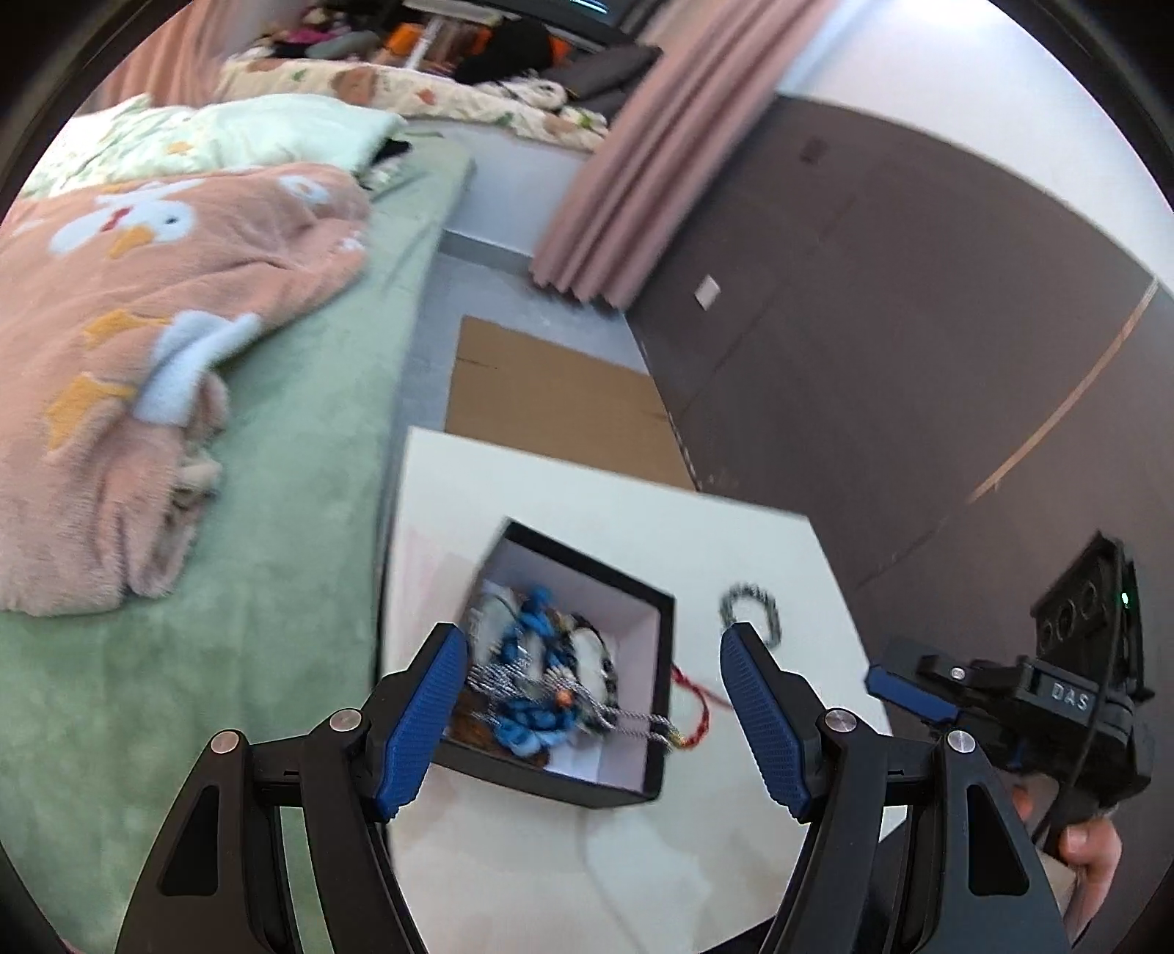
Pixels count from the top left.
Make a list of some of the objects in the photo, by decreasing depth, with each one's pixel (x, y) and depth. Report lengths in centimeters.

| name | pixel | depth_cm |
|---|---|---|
| brown cardboard sheet | [512, 389] | 112.7 |
| black open box | [635, 618] | 26.1 |
| silver chain | [499, 682] | 20.6 |

